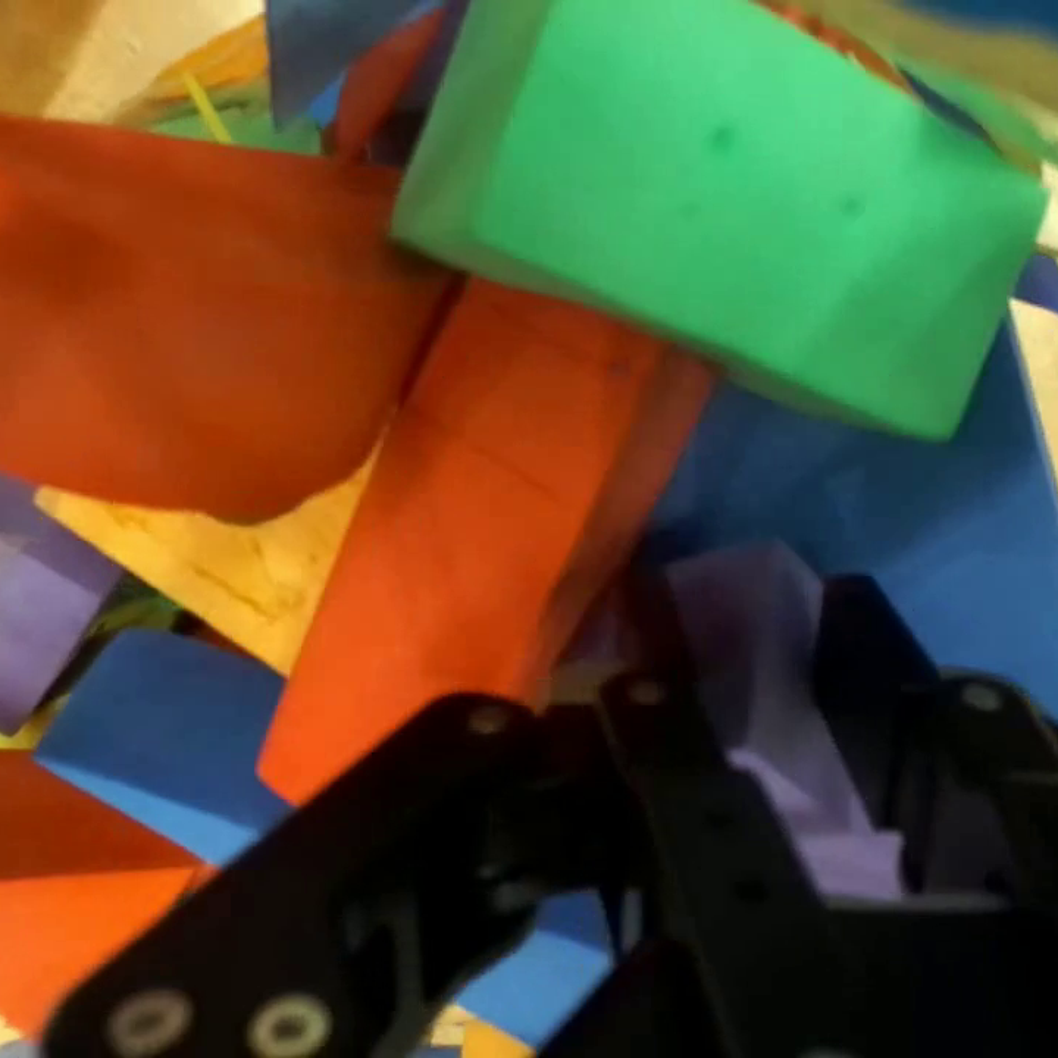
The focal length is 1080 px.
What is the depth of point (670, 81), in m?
0.119
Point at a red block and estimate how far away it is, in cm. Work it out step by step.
Pixel: (542, 423)
Edge pixels: (357, 508), (577, 624)
Span in pixels = √((577 − 357)² + (624 − 508)²) = 249 px
Physical span ≈ 3.8 cm
Distance from the camera = focal length × physical span ÷ span in pixels = 1080 × 3.8 ÷ 249 = 16.5 cm
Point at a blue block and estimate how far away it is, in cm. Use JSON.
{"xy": [165, 717], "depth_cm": 20.3}
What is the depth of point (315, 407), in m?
0.148
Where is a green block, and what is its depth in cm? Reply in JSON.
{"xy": [681, 174], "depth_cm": 12.4}
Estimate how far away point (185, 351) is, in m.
0.138
